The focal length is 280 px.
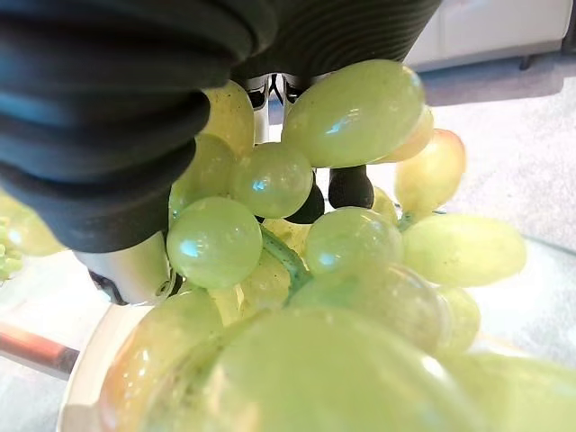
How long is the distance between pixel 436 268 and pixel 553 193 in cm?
80.2

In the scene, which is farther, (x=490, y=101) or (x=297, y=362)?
(x=490, y=101)

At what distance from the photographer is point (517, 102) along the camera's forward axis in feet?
2.907

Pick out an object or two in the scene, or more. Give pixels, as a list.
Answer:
- grapes (350, 243)

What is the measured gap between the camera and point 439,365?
0.357 feet

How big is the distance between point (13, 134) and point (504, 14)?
1.189 metres

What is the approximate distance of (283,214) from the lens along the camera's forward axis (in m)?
0.087

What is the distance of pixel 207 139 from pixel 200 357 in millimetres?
75

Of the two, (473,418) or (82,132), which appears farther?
(473,418)

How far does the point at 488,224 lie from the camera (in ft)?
0.369

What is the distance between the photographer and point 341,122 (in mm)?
75

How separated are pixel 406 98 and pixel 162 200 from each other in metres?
0.067

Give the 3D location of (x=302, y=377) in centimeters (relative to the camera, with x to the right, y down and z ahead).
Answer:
(1.0, 5.2, 10.0)

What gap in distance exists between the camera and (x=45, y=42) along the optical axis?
38 millimetres

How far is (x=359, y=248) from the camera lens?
0.282 feet

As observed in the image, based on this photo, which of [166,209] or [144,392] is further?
[144,392]

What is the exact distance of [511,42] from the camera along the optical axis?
84.3 cm

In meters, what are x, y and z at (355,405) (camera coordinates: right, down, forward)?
(0.026, 0.057, 0.094)
